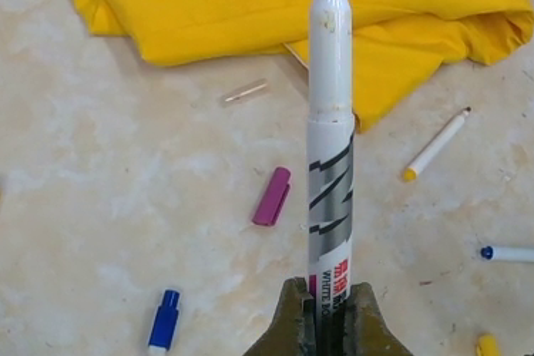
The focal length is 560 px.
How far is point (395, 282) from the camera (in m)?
0.37
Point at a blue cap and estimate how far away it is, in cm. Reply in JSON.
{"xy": [168, 313], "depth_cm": 31.3}
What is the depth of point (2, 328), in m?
0.30
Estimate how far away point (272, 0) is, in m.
0.37
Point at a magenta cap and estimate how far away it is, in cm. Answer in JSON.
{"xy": [265, 217], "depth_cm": 35.1}
